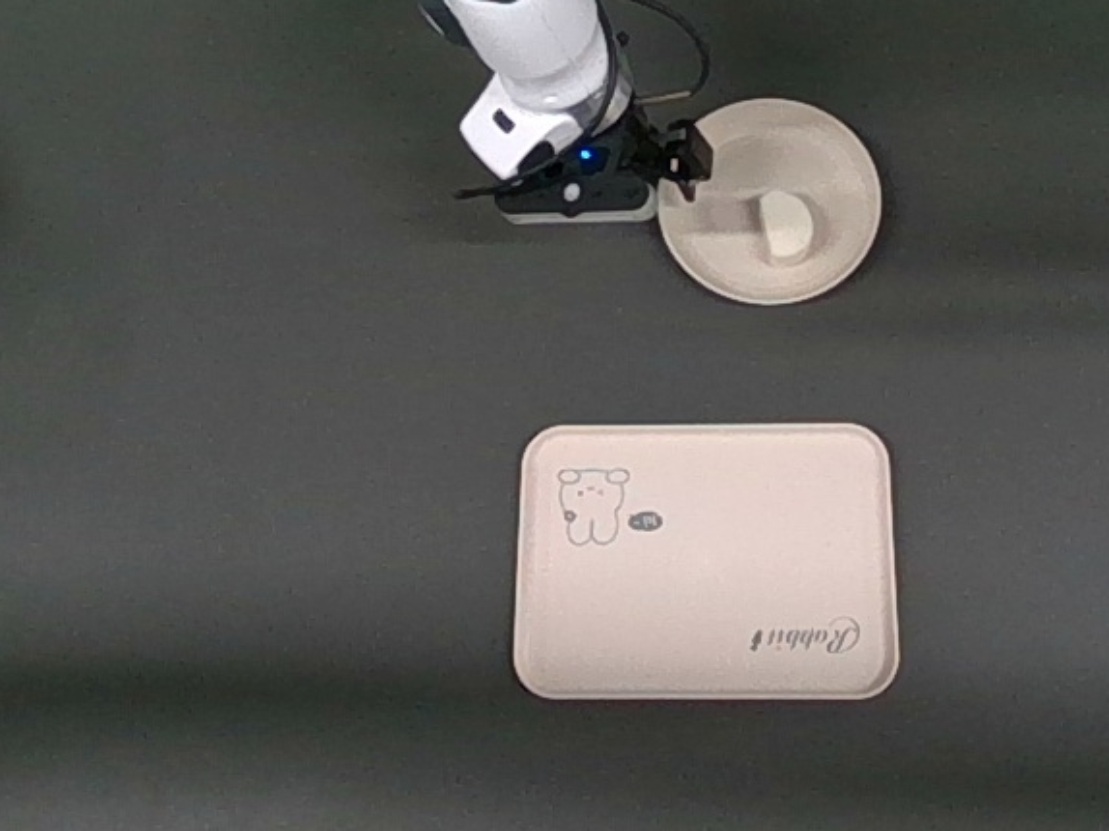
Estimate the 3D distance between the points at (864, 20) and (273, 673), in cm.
77.5
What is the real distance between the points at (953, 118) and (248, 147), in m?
0.655
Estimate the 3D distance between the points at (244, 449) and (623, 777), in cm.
41.7
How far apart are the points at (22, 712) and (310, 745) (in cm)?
23.7
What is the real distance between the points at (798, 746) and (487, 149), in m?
0.515
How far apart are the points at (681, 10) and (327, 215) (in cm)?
38.2
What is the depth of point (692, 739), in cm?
98.2
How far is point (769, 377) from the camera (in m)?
1.078
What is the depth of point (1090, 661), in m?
0.985
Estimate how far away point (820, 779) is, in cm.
96.7
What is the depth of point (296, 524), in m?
1.052
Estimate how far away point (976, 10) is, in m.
1.194
